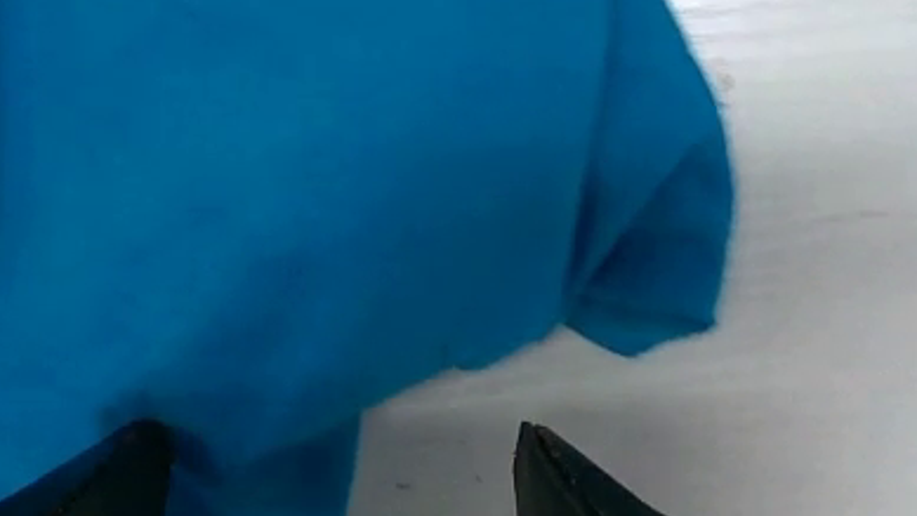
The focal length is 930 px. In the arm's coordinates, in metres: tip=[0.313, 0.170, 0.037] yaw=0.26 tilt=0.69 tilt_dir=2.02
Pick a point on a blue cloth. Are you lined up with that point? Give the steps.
Blue cloth: pixel (222, 102)
Where the gripper would land, going straight down: (338, 449)
Gap right in the picture ≈ -0.013 m
Gap up in the picture ≈ 0.053 m
Picture right, in the arm's axes = (cos(yaw), sin(yaw)) = (cos(0.26), sin(0.26)) = (0.966, 0.257)
Picture up, in the arm's axes = (-sin(yaw), cos(yaw)) = (-0.257, 0.966)
Move = gap right × picture right + gap up × picture up = -0.013 × (0.966, 0.257) + 0.053 × (-0.257, 0.966) = (-0.026, 0.048) m
New position = tip + move = (0.313, 0.170) + (-0.026, 0.048) = (0.287, 0.218) m
Length of the move = √((-0.026)² + 0.048²) = 0.055 m
Lined up (within 0.02 m)? 0.055 ≥ 0.02, so no
